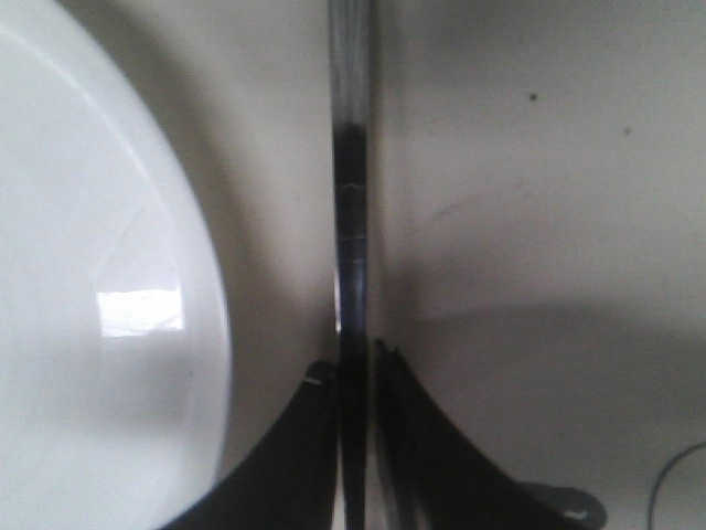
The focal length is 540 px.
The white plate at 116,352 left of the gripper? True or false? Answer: true
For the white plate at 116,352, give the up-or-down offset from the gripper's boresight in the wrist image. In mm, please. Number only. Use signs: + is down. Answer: -6
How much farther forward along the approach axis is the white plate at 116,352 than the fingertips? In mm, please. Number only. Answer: 10
